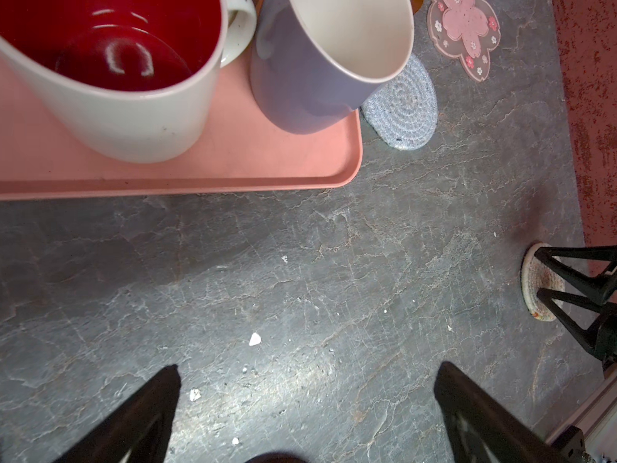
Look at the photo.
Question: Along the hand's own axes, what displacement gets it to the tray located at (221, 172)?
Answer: Left: 60 millimetres, then up: 38 millimetres, then forward: 124 millimetres

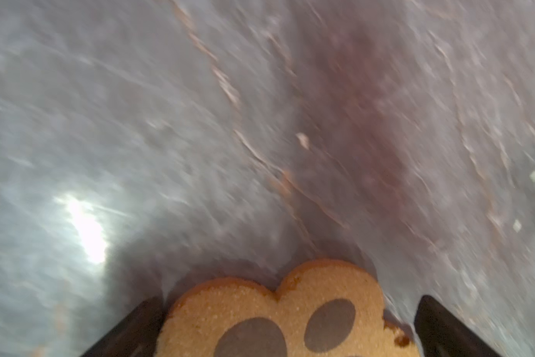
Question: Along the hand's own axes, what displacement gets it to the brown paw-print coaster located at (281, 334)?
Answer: Left: 2 millimetres, then down: 17 millimetres, then forward: 4 millimetres

